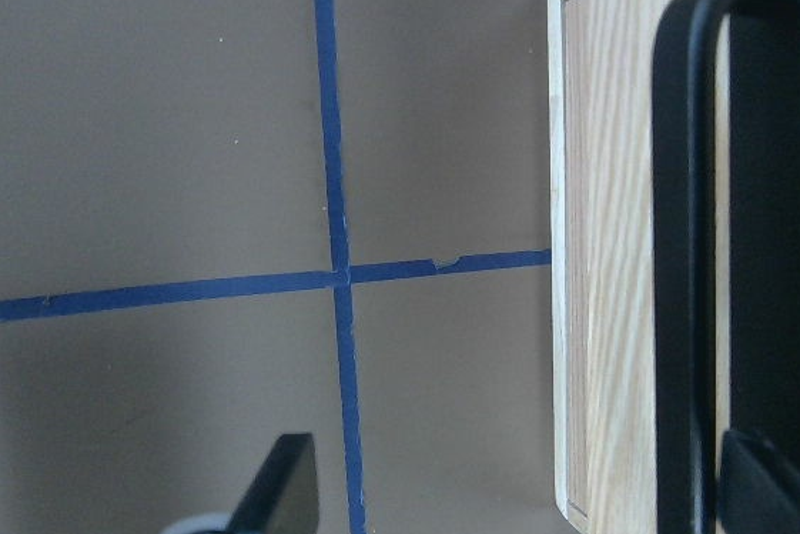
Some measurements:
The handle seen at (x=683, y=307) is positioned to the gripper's right.
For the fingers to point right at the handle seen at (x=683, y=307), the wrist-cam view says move up.
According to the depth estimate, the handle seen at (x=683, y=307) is 136 mm from the camera.
